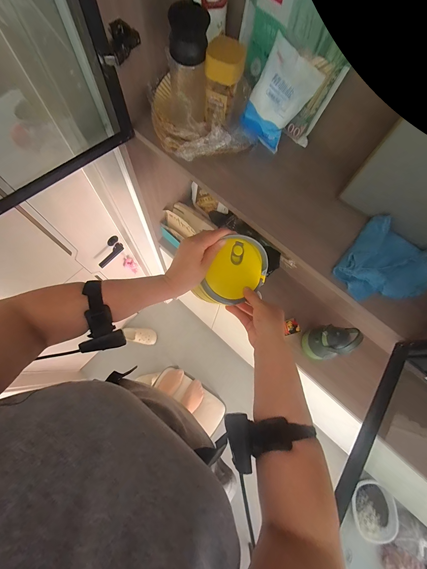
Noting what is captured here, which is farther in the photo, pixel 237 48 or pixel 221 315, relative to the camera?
pixel 221 315

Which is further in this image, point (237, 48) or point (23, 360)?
point (237, 48)

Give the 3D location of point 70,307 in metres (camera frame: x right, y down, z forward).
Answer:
(-0.211, 0.034, 0.351)

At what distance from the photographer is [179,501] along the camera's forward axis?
201 millimetres

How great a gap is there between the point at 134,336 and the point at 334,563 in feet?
5.255

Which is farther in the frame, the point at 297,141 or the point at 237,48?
the point at 297,141

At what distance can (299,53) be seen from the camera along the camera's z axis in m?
0.442

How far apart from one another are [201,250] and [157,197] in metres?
0.528

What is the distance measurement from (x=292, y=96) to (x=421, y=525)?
7.350 feet

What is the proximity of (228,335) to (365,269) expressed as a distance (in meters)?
1.354

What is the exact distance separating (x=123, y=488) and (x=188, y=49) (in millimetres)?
606

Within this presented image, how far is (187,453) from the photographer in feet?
0.827

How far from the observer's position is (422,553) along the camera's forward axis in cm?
135.7

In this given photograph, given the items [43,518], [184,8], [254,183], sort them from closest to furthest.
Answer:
[43,518] → [184,8] → [254,183]

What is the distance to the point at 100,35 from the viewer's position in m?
0.406

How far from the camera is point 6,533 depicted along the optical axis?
13.1 cm

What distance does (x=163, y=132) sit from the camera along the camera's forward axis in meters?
0.502

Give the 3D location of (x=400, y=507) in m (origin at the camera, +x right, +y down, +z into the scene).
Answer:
(1.146, 1.368, 1.495)

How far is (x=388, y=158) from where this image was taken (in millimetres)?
594

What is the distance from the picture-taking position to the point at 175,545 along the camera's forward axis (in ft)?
0.558

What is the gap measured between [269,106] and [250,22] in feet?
0.488

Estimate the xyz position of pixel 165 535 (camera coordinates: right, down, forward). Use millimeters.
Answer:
(-35, 184, 174)

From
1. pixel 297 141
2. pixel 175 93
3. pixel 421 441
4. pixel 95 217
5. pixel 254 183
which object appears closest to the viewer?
pixel 175 93
